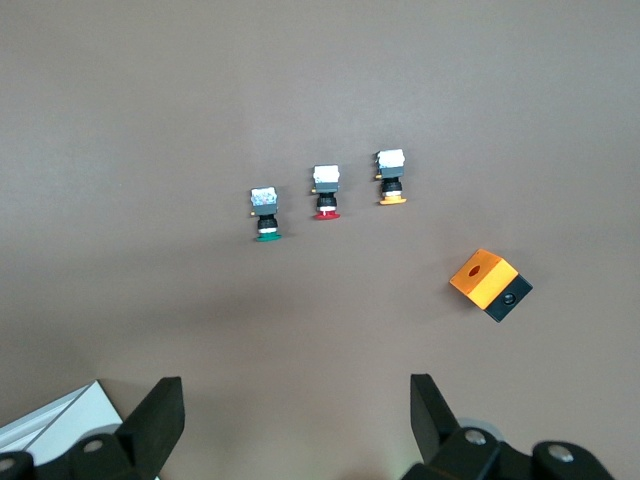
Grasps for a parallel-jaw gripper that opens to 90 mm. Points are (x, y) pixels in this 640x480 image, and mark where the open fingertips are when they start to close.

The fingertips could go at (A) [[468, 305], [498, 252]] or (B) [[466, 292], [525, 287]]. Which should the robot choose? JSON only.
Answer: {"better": "A", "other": "finger_hits_object"}

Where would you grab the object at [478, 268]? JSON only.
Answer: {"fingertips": [[472, 308], [520, 271]]}

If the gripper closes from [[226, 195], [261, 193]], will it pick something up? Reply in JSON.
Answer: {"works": false, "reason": "finger_hits_object"}

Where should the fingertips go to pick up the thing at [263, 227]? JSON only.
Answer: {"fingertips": [[250, 214], [285, 211]]}

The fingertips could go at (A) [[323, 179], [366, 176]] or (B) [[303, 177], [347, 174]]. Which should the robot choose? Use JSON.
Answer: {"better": "B", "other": "finger_hits_object"}

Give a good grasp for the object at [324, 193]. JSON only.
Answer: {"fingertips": [[305, 192], [343, 191]]}

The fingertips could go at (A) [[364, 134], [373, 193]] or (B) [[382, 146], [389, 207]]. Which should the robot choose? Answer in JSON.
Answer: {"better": "B", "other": "slips"}

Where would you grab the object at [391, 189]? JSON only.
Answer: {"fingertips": [[368, 178], [407, 175]]}

